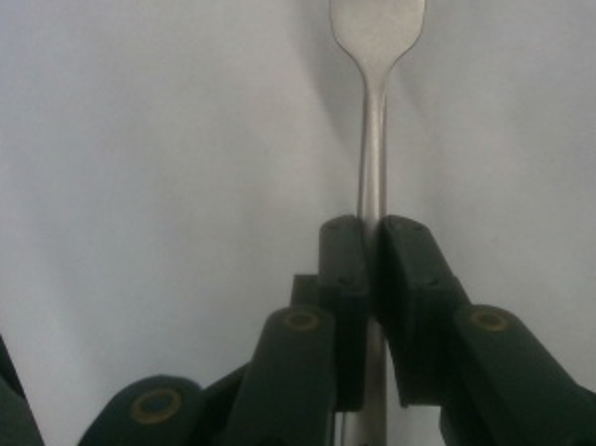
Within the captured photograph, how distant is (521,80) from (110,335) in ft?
0.497

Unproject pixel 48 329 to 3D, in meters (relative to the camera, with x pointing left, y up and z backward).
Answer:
(0.081, -0.035, -0.146)

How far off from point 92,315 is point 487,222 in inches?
5.04

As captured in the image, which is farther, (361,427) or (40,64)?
(40,64)

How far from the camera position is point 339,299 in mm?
75

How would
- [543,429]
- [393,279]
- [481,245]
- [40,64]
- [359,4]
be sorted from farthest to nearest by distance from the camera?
[40,64]
[481,245]
[359,4]
[393,279]
[543,429]

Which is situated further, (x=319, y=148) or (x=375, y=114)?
(x=319, y=148)

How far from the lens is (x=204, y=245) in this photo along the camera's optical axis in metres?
0.139

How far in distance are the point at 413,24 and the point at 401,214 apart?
5.3cm

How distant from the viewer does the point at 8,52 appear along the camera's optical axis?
151mm

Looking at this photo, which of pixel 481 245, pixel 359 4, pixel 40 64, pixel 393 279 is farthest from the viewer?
pixel 40 64

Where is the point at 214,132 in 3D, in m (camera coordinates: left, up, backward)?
(0.026, 0.029, -0.140)

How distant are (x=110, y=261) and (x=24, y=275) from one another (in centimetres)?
3.0

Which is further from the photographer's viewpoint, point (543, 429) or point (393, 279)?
point (393, 279)

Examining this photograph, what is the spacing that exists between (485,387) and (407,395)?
0.022m

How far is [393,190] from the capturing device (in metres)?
0.131

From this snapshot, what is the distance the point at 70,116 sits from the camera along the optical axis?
147 millimetres

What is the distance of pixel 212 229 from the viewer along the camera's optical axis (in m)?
0.139

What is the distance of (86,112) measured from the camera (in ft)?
0.481

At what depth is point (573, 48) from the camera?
125mm

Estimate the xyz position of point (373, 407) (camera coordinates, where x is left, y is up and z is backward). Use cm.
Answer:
(-1.6, -3.8, -8.8)

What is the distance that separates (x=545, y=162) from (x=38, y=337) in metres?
0.169

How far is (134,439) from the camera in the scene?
2.06 inches
